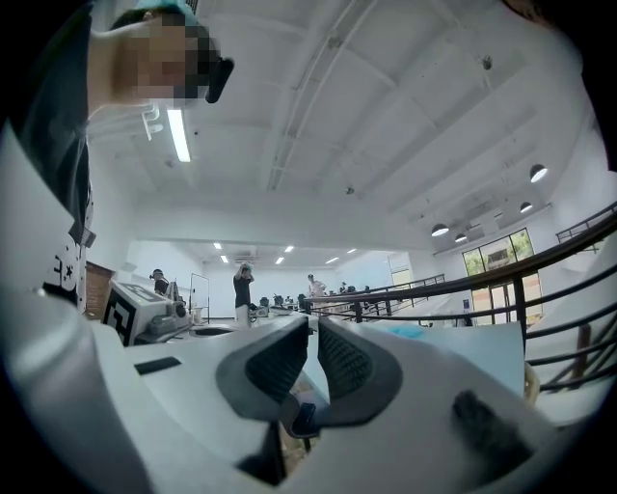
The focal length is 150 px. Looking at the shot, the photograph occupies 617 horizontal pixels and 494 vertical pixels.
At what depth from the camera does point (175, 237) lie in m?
2.26

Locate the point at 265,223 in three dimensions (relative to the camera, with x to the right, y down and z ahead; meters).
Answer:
(-0.983, -0.562, 3.082)

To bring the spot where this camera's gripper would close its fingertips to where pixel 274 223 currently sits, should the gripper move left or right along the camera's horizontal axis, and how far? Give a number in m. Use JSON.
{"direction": "left", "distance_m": 0.800}

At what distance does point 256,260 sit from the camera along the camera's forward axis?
236.90 inches

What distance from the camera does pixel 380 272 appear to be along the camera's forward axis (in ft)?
18.00

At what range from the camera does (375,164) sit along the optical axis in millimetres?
3127

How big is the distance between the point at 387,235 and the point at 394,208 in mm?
1079

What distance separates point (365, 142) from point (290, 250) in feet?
15.25

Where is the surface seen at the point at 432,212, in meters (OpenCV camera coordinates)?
(4.883, -1.462, 4.785)

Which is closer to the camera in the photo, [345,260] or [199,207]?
[199,207]

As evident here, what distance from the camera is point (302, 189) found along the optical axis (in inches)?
145.86

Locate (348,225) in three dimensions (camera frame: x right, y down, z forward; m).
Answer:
(1.060, -0.668, 3.992)

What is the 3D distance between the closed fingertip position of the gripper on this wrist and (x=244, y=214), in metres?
3.28

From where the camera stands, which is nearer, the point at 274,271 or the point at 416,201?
the point at 416,201

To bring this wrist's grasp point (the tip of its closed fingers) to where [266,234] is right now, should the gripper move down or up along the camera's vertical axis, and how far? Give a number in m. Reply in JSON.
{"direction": "up", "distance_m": 0.355}

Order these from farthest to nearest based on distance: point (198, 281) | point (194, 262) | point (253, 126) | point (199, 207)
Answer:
point (194, 262)
point (198, 281)
point (199, 207)
point (253, 126)

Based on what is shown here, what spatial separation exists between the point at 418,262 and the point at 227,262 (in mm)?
8337

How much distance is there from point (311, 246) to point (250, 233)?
4.715 ft

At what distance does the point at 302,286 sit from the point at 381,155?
5643mm

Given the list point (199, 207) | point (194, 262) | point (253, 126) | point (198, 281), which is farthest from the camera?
point (194, 262)

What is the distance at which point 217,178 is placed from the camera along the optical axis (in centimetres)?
280.0

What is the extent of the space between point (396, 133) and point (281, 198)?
2961mm

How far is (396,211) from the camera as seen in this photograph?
4.94 metres

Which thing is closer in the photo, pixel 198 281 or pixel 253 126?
pixel 253 126

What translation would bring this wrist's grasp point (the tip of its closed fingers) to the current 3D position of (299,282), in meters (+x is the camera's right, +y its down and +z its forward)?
(-0.502, 1.435, 6.346)

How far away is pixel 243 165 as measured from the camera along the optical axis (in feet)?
8.74

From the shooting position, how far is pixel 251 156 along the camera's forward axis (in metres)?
2.50
